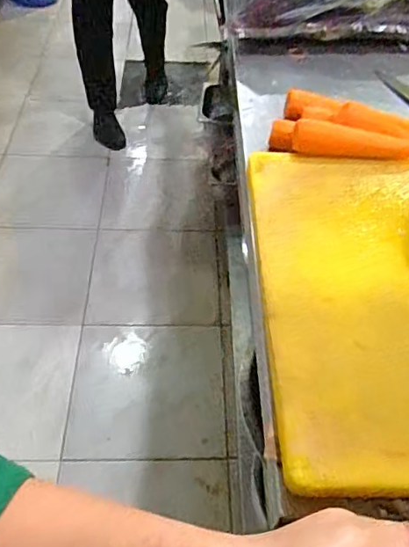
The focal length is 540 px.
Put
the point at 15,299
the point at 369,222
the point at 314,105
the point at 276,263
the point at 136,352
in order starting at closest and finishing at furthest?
the point at 276,263, the point at 369,222, the point at 314,105, the point at 136,352, the point at 15,299

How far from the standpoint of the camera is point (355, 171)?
718 mm

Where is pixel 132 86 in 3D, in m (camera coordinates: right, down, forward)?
(-0.368, -0.948, 2.757)

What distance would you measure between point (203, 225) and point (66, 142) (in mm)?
878

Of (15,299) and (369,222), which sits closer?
(369,222)

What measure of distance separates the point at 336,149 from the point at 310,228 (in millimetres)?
165

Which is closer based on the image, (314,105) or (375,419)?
(375,419)

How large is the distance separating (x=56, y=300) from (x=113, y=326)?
1.193 ft

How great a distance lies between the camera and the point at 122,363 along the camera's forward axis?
1590 mm

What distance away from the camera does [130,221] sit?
6.514 feet

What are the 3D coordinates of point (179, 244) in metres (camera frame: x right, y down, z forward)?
(-0.082, -0.094, 1.776)

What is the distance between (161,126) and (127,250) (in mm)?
700

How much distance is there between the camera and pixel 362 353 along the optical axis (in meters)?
0.52

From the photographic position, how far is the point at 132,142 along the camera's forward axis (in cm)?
228.0

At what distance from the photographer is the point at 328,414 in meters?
0.47

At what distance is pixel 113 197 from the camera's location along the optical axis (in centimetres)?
211.5

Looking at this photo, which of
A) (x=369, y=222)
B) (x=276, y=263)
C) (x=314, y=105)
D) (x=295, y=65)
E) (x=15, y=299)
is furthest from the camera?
(x=15, y=299)

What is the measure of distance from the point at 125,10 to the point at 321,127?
2048 millimetres

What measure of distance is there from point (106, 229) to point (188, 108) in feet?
2.40

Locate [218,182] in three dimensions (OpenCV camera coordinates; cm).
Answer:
(4.6, -29.3, 174.4)

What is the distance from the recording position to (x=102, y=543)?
264 mm

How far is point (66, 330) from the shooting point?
1617mm
